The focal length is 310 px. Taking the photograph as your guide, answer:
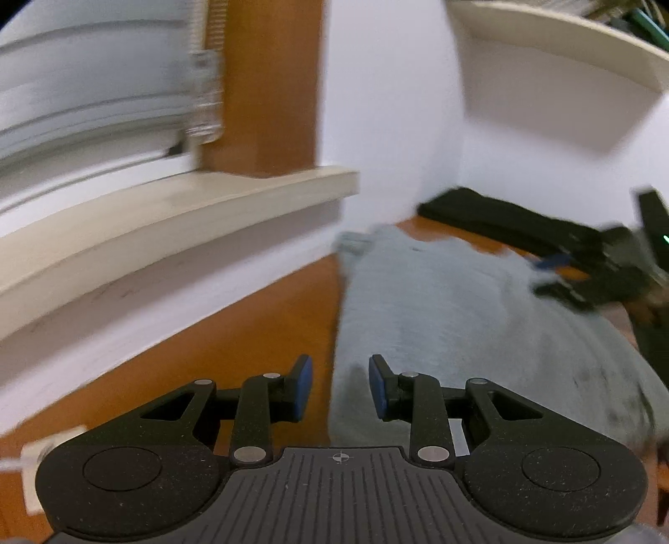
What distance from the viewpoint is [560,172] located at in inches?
23.91

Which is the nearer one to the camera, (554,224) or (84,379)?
(84,379)

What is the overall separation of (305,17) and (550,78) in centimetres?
68.3

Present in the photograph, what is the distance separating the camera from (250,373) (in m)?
0.219

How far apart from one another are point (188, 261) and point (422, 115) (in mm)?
456

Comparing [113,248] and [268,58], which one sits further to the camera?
[268,58]

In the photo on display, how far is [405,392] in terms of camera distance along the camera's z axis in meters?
0.101

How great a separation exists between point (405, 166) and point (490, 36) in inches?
19.71

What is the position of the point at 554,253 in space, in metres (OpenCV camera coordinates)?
(0.374, -0.057, 0.456)

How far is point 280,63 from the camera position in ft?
0.706

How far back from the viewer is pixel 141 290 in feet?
0.686

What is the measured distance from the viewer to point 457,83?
56.1 centimetres

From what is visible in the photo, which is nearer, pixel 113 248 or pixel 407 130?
pixel 113 248

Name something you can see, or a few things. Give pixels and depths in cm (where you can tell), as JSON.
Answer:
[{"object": "white back wall", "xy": [389, 105], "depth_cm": 38.6}, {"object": "cream window sill", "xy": [167, 218]}]

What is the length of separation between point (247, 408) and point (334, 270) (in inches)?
11.55

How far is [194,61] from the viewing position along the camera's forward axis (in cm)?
21.2

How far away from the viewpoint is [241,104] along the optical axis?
234 mm

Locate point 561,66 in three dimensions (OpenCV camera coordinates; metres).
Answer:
(0.541, -0.538, 0.477)
